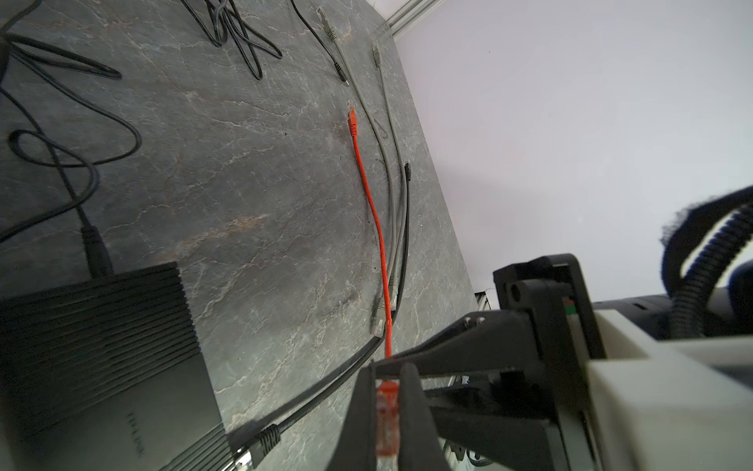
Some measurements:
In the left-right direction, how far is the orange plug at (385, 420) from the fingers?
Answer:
0.002 meters right
